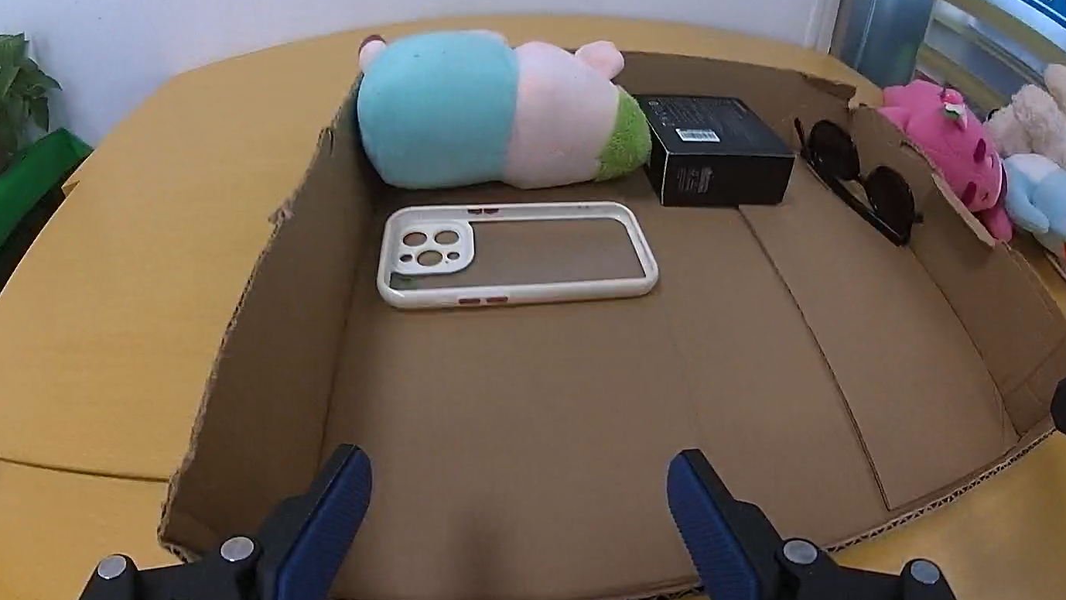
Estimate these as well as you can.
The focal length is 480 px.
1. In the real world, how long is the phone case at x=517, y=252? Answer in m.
0.15
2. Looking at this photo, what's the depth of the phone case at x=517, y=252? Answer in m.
0.26
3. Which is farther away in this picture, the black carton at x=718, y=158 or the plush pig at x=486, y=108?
black carton
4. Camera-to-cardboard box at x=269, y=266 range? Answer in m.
0.15
